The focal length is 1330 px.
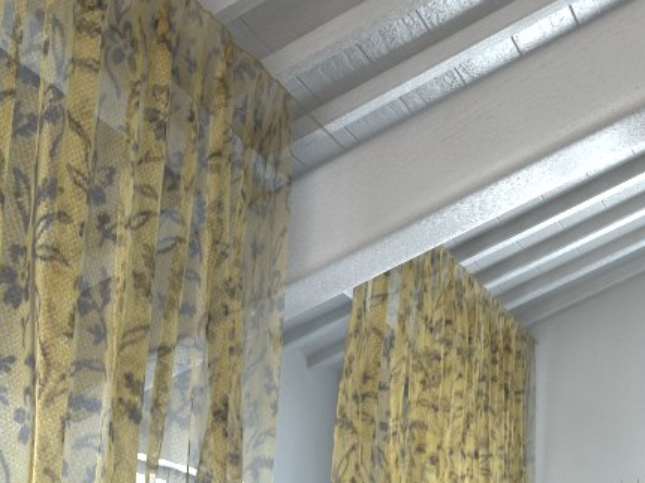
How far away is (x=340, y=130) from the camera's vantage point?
454 centimetres

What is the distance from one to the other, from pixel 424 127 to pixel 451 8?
15.6 inches

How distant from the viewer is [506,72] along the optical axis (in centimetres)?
395

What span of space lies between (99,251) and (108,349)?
55.6 inches

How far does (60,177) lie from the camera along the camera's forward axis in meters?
10.6

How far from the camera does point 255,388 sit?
9236 mm

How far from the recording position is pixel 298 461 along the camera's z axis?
20.7 ft

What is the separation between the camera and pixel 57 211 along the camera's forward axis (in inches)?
434

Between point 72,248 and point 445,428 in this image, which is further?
point 445,428

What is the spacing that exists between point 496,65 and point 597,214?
1795mm

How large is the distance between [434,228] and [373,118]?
0.65 m

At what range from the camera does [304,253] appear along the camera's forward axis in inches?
158

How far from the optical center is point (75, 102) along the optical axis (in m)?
11.5

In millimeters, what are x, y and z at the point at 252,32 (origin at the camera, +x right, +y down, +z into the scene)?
(-203, -598, 3821)

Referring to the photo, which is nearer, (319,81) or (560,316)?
(319,81)

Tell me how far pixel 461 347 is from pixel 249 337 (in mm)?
9286

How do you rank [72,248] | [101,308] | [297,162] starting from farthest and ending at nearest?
[72,248] → [101,308] → [297,162]

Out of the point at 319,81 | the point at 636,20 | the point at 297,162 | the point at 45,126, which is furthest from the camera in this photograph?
the point at 45,126

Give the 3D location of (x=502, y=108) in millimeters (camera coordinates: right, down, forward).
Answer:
(515, -383, 3921)

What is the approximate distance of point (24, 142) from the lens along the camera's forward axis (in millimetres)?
7865

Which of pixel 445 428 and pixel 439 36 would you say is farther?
pixel 445 428

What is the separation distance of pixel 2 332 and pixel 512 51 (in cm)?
415

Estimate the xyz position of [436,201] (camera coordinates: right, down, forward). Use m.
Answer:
(0.33, -0.12, 3.92)
